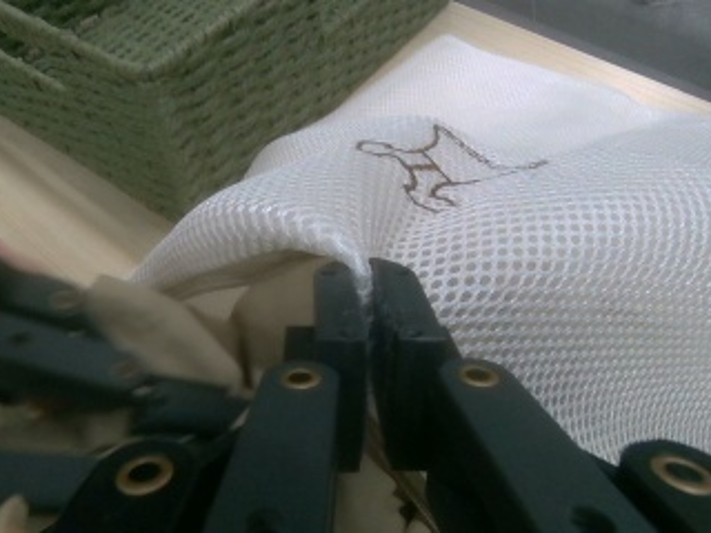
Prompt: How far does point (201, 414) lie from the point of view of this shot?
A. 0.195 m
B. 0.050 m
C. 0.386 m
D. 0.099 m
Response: D. 0.099 m

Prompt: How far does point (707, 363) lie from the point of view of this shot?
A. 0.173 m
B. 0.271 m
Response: A. 0.173 m

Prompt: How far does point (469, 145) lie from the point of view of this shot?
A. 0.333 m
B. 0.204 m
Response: B. 0.204 m

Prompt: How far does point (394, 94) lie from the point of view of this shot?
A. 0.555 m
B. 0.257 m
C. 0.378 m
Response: C. 0.378 m

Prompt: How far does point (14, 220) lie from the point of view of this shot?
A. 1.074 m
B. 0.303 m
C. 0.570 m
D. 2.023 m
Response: B. 0.303 m

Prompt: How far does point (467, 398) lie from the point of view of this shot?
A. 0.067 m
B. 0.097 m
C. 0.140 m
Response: A. 0.067 m

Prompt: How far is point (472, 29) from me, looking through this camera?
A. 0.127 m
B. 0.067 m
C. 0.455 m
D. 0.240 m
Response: C. 0.455 m

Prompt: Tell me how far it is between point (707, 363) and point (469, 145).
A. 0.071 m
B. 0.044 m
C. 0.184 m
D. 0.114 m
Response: D. 0.114 m

